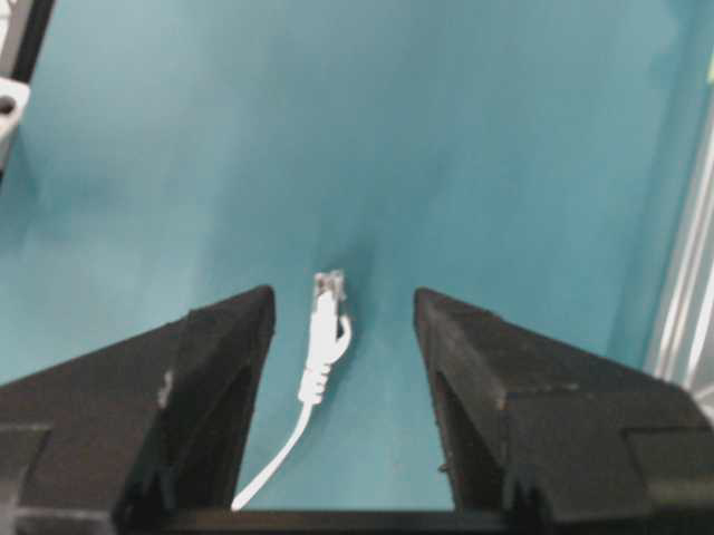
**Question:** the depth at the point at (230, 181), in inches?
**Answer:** 8.9 in

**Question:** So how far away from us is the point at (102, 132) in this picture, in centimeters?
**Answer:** 22.6 cm

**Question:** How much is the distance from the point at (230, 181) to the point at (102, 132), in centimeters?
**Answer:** 4.3 cm

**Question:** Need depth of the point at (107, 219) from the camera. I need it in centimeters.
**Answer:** 22.4 cm

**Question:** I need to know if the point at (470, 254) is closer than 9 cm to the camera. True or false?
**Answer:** false

